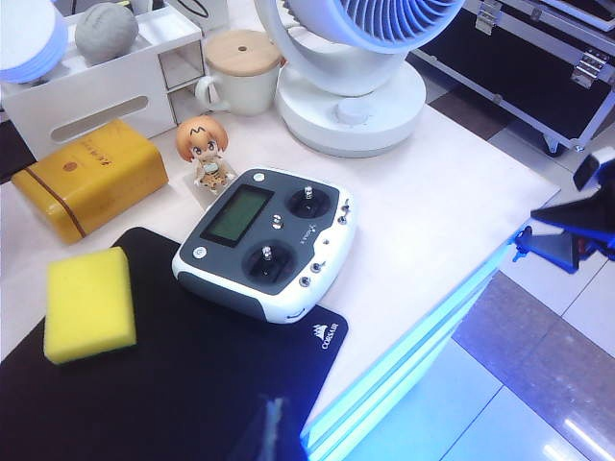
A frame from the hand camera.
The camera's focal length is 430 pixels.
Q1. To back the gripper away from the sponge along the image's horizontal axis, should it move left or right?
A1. right

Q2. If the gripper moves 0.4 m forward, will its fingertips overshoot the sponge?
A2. Yes.

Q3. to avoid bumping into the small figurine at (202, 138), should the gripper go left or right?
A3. right

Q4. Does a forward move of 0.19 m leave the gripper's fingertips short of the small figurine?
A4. Yes.

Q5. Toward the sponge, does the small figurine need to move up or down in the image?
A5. down

